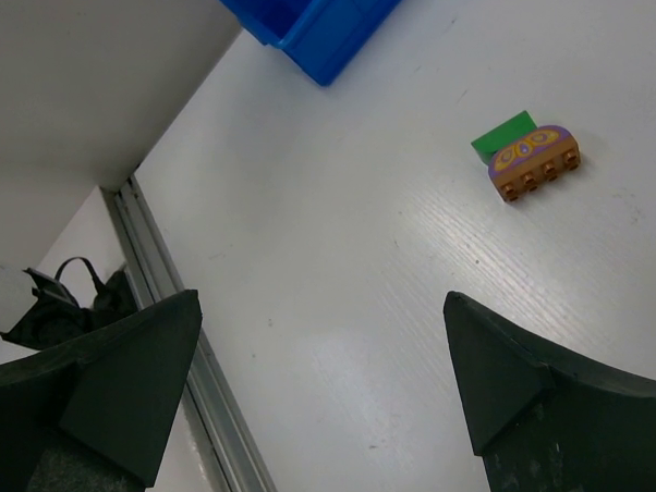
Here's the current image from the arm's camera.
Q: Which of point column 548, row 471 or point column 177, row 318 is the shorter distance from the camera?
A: point column 548, row 471
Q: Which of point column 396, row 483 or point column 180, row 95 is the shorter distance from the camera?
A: point column 396, row 483
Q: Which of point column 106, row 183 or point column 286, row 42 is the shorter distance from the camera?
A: point column 286, row 42
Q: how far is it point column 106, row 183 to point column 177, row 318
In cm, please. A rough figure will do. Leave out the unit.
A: 70
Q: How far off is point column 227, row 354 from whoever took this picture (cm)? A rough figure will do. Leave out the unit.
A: 48
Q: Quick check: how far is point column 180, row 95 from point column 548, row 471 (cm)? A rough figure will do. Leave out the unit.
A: 74
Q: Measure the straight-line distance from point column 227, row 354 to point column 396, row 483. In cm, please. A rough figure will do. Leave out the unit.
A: 23
